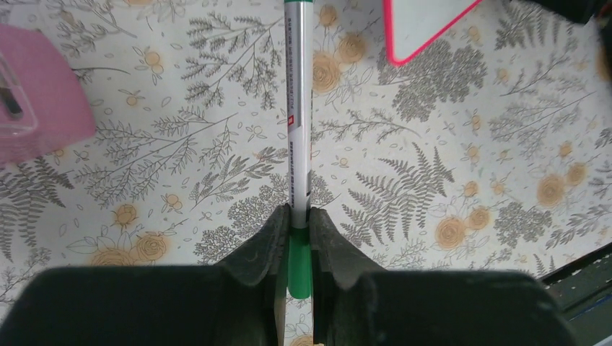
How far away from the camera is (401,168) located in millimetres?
342

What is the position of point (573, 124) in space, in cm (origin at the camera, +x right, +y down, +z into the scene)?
(33.0, -6.5, 38.1)

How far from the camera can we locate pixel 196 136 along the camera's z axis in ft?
0.970

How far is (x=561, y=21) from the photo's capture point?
1.173ft

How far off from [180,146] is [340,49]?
0.184 m

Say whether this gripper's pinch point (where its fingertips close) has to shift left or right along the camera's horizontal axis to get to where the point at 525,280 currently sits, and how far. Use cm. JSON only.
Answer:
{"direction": "right", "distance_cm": 2.6}

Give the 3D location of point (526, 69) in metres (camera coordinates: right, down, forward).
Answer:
(0.255, -0.124, 0.357)

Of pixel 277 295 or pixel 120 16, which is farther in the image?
pixel 120 16

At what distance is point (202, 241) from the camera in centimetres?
31.0

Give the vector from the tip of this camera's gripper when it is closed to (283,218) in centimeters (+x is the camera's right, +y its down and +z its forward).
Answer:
(-0.7, -0.2, -2.7)

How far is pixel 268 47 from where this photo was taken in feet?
0.977

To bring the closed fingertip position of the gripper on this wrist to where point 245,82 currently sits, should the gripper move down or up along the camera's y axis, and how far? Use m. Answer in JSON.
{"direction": "up", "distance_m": 0.109}

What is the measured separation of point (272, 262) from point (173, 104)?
9.97 inches

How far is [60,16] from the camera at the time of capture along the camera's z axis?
0.261 metres

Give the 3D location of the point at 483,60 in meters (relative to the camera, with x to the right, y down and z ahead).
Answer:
(0.198, -0.130, 0.345)

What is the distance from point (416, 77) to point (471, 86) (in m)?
0.070

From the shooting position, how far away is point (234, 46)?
11.48 inches

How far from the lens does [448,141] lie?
0.350 meters

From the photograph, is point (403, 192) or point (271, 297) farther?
point (403, 192)

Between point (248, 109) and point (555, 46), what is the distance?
0.364 meters

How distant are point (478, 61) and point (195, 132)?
314 millimetres

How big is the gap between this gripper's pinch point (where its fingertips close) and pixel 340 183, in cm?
18.5

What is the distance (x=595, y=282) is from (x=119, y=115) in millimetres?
619

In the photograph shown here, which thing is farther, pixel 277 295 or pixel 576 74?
pixel 576 74

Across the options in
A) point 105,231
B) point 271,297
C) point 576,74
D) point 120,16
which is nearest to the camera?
point 271,297

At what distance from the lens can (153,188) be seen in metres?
0.294

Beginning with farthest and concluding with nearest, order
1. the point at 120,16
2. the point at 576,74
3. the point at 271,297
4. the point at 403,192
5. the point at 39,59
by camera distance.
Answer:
the point at 576,74
the point at 403,192
the point at 120,16
the point at 39,59
the point at 271,297
